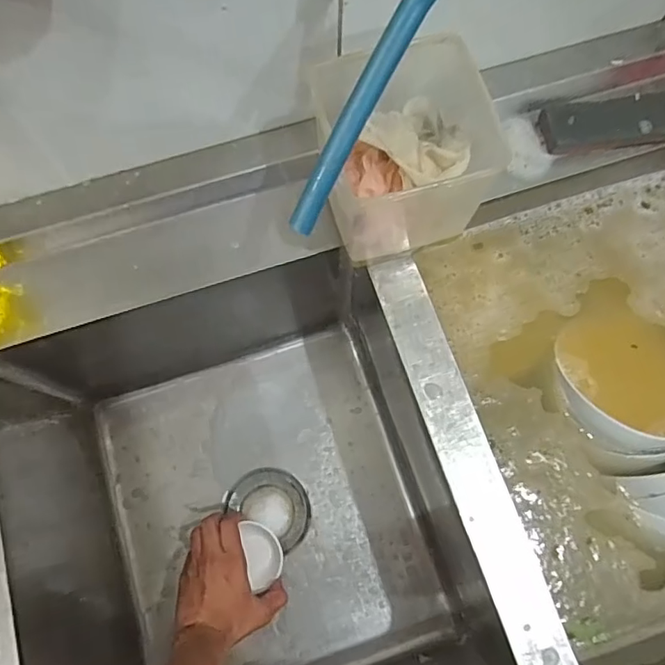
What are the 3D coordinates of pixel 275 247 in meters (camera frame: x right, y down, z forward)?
(-0.063, -0.093, 0.576)

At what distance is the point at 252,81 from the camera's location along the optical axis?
500mm

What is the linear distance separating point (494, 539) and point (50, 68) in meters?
0.551

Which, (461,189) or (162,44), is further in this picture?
(461,189)

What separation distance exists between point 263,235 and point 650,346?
0.456 m

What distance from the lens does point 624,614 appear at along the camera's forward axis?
0.517 metres

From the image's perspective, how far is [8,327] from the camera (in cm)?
53.5

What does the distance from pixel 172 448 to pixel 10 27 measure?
1.723ft

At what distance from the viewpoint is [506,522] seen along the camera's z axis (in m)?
0.474

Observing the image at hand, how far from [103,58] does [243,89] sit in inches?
5.06

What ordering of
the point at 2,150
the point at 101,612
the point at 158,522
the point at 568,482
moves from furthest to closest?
the point at 158,522
the point at 101,612
the point at 568,482
the point at 2,150

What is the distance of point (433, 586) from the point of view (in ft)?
2.262

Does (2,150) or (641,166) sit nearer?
(2,150)

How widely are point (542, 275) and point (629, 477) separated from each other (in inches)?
9.41

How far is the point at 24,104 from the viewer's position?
451mm

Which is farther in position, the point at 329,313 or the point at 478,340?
the point at 329,313

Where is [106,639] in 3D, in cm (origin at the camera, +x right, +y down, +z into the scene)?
(-26.0, 35.4, 60.6)

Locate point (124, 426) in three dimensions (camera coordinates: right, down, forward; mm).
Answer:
(-298, 134, 752)

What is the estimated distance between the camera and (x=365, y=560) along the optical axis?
70.7cm

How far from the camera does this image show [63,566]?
56.7cm

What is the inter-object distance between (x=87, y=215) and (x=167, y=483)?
38.2cm

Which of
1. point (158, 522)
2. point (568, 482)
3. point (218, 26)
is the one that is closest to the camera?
point (218, 26)

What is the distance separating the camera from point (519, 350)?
596mm
